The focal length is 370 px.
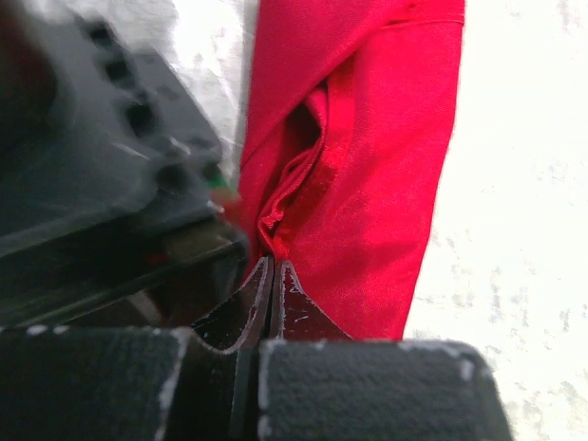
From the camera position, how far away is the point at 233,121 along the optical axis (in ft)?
0.49

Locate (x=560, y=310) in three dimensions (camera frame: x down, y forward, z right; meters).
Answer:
(0.046, 0.187, 0.136)

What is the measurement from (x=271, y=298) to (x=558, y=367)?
175mm

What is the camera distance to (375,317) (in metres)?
0.16

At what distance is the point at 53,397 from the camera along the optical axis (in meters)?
0.03

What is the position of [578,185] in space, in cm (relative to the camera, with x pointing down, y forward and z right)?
(-1.8, 18.6, 14.3)

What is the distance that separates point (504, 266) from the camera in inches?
7.07

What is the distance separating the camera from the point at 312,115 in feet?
0.48

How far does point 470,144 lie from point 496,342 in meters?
0.10

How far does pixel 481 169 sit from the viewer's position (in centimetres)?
17.4

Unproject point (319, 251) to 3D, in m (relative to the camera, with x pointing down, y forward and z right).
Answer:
(0.013, 0.150, 0.010)

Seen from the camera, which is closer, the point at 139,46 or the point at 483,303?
the point at 139,46

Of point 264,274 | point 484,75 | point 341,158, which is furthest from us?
point 484,75

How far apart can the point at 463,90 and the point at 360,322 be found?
0.12 metres

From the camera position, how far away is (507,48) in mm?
174

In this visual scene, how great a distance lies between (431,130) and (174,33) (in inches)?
4.31

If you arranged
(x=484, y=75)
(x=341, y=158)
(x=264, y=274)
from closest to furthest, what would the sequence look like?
(x=264, y=274)
(x=341, y=158)
(x=484, y=75)

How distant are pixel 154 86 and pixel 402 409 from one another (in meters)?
0.08

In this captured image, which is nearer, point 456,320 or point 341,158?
point 341,158

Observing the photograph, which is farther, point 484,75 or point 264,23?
point 484,75

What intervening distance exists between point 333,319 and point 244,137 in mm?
84

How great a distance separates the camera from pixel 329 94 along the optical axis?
0.14 m

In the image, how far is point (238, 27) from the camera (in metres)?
0.15
